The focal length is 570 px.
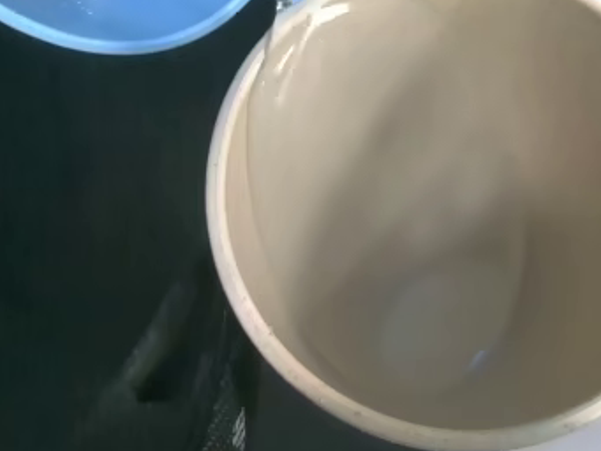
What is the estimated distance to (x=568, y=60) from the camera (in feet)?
0.304

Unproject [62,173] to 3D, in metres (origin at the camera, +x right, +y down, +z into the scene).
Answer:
(-0.088, -0.019, 0.236)

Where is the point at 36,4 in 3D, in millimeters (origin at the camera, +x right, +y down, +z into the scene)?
(-57, -48, 139)

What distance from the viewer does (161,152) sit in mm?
255

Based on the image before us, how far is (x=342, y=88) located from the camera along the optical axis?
0.105m

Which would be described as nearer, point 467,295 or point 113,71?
point 467,295

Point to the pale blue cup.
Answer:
(71, 7)

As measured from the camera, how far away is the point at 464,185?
120mm

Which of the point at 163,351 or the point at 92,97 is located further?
the point at 92,97

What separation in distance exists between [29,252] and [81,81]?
0.070m

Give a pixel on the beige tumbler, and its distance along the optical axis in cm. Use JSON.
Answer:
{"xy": [459, 191], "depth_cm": 12.0}

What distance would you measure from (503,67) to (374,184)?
0.112ft

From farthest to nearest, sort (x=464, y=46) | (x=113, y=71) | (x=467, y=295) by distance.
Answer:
1. (x=113, y=71)
2. (x=467, y=295)
3. (x=464, y=46)

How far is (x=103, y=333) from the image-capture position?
27.7cm

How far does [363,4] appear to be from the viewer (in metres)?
0.094

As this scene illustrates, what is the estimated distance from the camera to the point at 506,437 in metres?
0.064

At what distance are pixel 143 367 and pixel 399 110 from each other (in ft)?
0.214

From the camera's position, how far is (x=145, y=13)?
145 mm

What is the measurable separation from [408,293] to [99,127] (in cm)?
15.9
